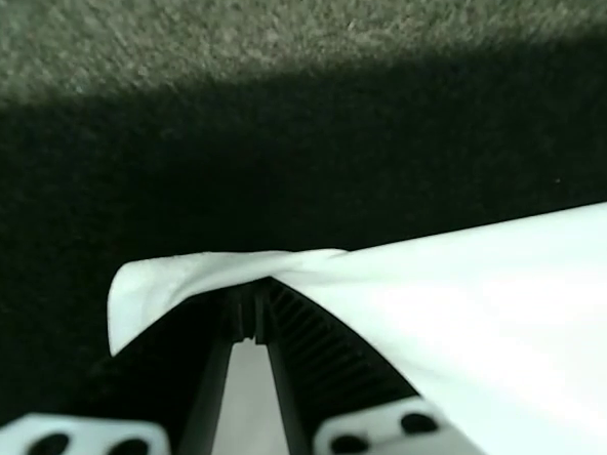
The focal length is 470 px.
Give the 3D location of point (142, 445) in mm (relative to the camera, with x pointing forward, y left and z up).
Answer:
(72, 25, -33)

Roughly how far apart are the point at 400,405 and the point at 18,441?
61 mm

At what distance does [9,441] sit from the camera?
7.1 centimetres

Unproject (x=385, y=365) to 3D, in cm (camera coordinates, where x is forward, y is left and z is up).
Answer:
(9.3, -1.6, -2.7)

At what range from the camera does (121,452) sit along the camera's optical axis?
0.07 m

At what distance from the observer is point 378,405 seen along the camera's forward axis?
8.3 cm

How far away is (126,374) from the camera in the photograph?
0.09m

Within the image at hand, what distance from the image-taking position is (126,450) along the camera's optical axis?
7.1cm

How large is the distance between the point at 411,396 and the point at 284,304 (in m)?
0.04

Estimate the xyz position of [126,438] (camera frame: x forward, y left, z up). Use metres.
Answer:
(0.072, 0.027, -0.032)

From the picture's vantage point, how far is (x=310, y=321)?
0.11 m

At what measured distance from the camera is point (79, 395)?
0.08 meters

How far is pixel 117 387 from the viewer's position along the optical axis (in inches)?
3.33

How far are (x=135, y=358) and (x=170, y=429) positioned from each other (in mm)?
21

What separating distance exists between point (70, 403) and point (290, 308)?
0.05m

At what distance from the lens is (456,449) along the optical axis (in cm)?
7.4
